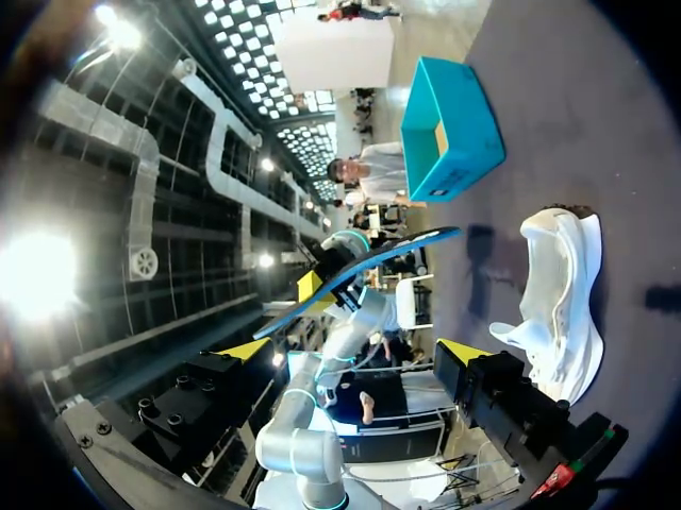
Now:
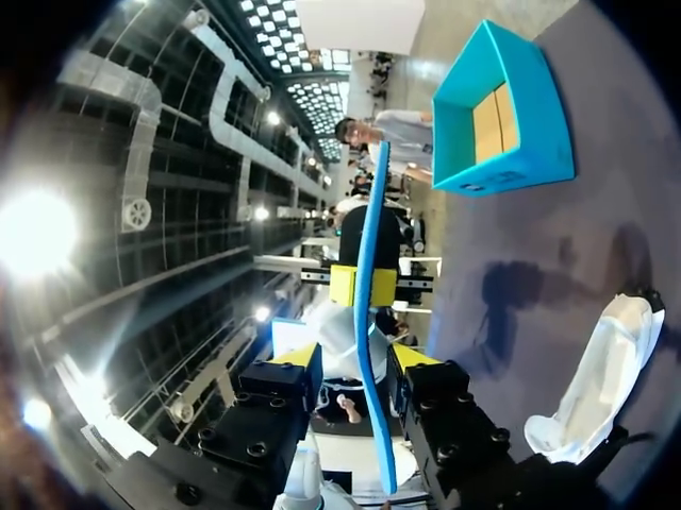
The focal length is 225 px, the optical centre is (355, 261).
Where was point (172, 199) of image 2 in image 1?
[177, 250]
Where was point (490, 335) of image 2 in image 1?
[479, 309]
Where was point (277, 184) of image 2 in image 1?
[278, 230]
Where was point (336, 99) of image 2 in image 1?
[325, 140]
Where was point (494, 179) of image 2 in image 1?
[449, 179]
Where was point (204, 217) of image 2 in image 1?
[210, 266]
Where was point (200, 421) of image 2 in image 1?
[221, 466]
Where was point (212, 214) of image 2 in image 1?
[217, 263]
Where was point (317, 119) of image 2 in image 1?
[309, 162]
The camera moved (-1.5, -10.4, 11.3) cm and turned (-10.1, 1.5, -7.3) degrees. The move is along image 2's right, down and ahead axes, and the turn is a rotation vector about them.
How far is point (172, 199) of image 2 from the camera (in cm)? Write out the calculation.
Same point in image 1: (177, 250)
Lens distortion: too large to triangulate
Depth ~ 319.5 cm
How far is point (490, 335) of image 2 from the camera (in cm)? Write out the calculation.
Same point in image 1: (479, 309)
Lens distortion: too large to triangulate
Depth ~ 45.0 cm
